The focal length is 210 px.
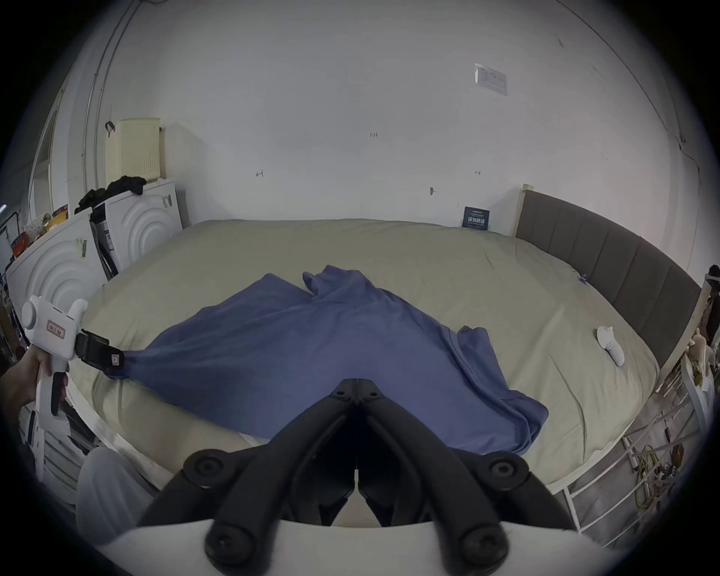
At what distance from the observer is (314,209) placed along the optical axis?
113.6cm

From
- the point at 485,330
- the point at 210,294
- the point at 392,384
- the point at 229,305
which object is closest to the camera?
the point at 392,384

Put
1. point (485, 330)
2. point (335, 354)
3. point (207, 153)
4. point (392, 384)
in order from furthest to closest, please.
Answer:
point (207, 153), point (485, 330), point (335, 354), point (392, 384)

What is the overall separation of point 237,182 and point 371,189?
0.80 m

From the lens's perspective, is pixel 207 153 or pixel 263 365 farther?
pixel 207 153

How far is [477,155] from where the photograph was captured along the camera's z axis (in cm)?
93.4

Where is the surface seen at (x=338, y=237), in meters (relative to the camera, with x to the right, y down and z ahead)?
(-0.083, -0.191, 0.791)

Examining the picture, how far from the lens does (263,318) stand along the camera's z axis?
0.38m

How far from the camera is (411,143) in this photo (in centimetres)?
93.9

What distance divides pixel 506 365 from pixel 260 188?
52.94 inches

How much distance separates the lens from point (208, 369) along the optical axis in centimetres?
26.6

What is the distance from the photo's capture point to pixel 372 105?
0.84 m

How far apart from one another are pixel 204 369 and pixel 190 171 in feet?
4.75

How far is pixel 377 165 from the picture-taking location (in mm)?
1009

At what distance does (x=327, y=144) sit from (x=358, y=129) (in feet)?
0.60

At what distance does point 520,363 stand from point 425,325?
0.20 m

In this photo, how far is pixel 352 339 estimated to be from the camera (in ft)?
1.15

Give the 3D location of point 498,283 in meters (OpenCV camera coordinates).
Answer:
(0.404, -0.014, 0.539)

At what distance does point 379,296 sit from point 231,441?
36.9 centimetres

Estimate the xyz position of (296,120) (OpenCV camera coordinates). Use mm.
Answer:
(-342, -899, 877)

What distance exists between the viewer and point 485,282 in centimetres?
54.1

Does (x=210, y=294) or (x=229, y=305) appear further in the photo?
(x=210, y=294)
